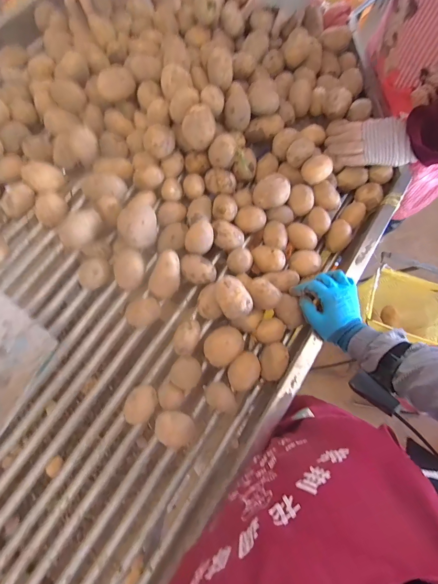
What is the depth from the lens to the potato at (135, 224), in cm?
57.5
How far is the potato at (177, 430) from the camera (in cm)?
50.8
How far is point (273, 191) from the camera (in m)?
0.58
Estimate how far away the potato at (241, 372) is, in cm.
53.2
